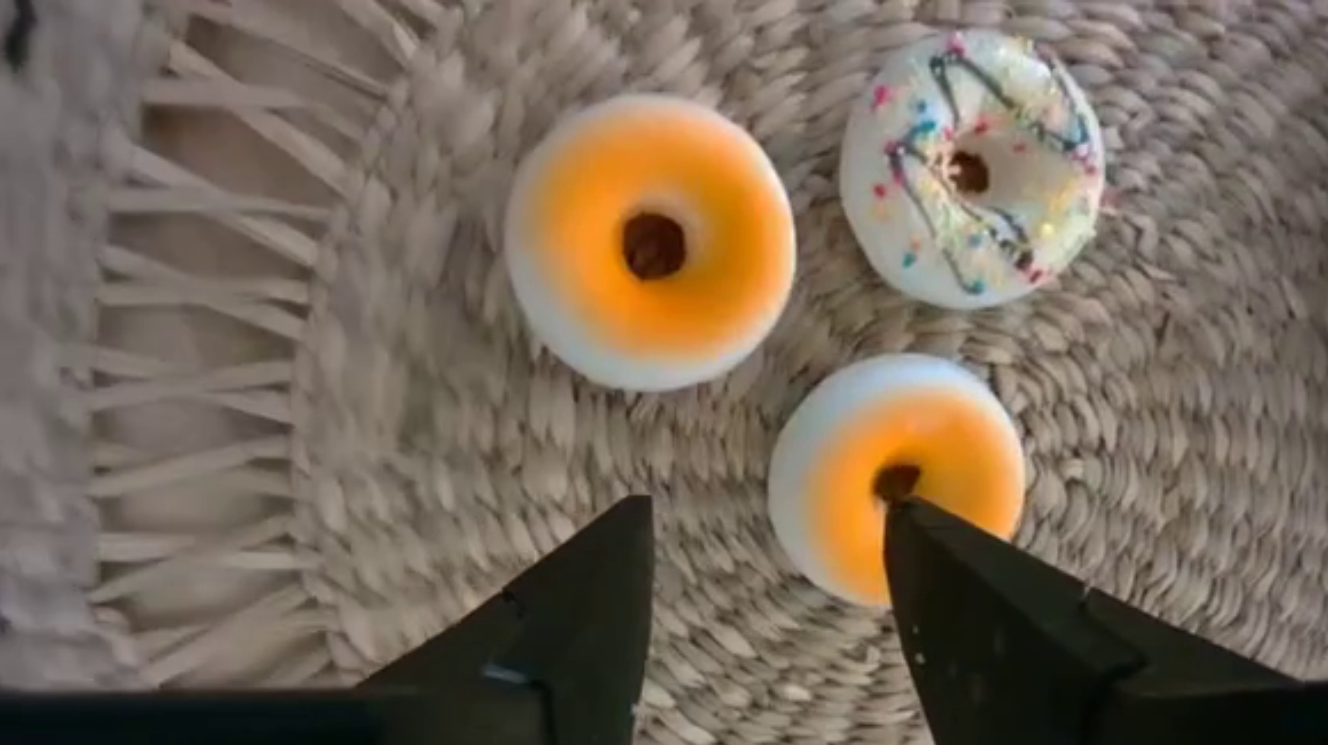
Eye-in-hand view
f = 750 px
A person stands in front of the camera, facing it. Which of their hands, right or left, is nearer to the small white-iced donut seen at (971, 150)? left
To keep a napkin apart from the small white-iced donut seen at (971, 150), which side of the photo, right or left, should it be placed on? left
